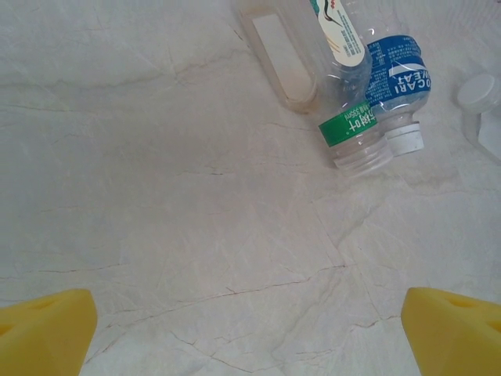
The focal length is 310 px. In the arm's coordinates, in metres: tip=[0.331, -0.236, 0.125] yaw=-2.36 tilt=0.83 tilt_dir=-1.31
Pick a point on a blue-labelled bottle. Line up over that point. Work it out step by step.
Blue-labelled bottle: pixel (398, 82)
Spot straight below the gripper: (163, 286)
Gap right in the picture ≈ 0.156 m
Gap up in the picture ≈ 0.148 m
Picture right, in the arm's axes = (cos(yaw), sin(yaw)) = (cos(-2.36), sin(-2.36)) = (-0.710, -0.704)
Picture up, in the arm's axes = (-sin(yaw), cos(yaw)) = (0.704, -0.710)
Move = gap right * picture right + gap up * picture up = 0.156 * (-0.710, -0.704) + 0.148 * (0.704, -0.710) = (-0.007, -0.215) m
New position = tip + move = (0.331, -0.236) + (-0.007, -0.215) = (0.324, -0.451) m
Distance to move = sqrt((-0.007)^2 + (-0.215)^2) = 0.215 m
Lined up already (within 0.02 m)? 0.215 >= 0.02, so no
